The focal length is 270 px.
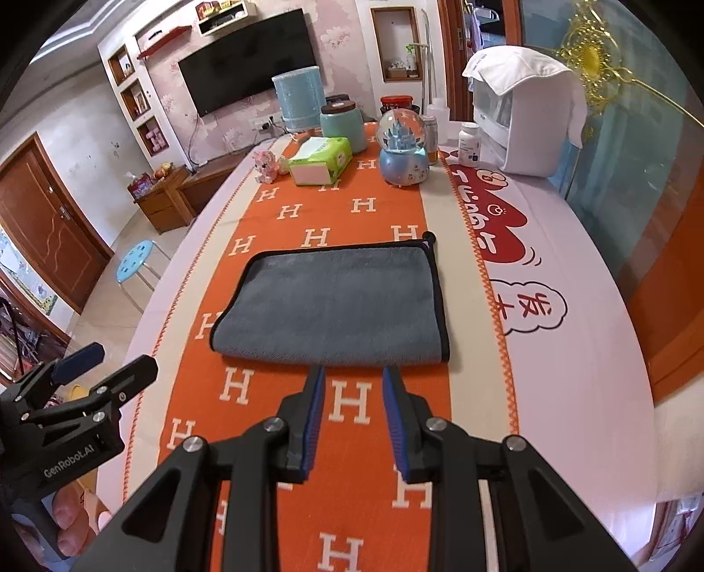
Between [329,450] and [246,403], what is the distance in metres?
0.117

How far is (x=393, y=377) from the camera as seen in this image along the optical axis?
0.110 m

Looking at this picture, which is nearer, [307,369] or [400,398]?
[400,398]

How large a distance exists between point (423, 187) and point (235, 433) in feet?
1.684

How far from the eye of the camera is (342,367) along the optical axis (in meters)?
0.301

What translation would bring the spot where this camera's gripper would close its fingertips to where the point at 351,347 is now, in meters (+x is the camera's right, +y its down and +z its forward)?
(-0.003, 0.013, 0.160)

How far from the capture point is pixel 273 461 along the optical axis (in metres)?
0.066

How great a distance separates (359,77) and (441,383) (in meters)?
2.101

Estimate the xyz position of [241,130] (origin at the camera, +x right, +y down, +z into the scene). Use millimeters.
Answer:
(-962, -1478, 1829)

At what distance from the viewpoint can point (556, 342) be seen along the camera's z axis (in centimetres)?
26.5

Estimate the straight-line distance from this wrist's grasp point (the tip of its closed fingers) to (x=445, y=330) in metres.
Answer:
0.175

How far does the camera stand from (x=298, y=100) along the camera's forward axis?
1.852 feet

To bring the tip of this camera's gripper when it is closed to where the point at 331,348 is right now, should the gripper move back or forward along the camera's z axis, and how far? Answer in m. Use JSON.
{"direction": "forward", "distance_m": 0.163}

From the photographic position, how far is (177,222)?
206.2cm

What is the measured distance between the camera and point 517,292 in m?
0.317

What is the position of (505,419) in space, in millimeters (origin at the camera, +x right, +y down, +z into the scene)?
(160, 123, 232)

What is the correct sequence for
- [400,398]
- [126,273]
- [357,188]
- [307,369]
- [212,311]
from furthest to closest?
[126,273], [357,188], [212,311], [307,369], [400,398]

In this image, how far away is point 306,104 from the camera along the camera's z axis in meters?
0.577

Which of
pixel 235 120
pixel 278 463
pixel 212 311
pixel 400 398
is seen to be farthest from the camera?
pixel 235 120

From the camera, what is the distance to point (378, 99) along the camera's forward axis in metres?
1.551

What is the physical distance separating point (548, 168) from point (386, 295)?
1.637 ft

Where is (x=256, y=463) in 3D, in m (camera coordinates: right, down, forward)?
(-0.026, 0.043, 0.060)

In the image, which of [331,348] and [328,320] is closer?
[331,348]

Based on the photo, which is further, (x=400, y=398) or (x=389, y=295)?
(x=389, y=295)

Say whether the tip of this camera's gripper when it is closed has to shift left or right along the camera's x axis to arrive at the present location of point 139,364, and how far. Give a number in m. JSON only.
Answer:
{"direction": "left", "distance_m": 0.130}

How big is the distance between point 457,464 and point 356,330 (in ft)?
0.810

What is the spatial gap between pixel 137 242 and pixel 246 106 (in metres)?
1.843
